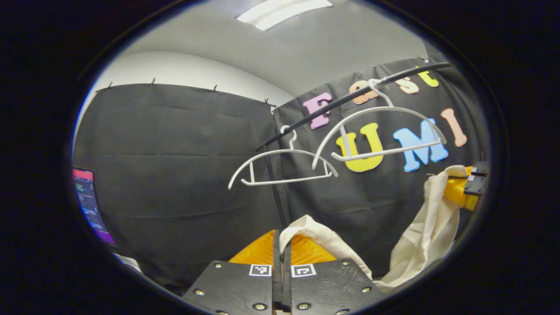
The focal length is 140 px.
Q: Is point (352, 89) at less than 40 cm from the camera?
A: no
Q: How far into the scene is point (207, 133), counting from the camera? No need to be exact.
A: Maybe 90 cm.
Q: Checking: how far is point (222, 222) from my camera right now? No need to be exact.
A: The camera is 75 cm from point (222, 222).
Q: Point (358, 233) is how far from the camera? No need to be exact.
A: It's 71 cm away.
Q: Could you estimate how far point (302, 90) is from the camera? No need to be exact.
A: 267 cm from the camera.
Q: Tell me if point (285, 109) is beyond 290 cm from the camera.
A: no
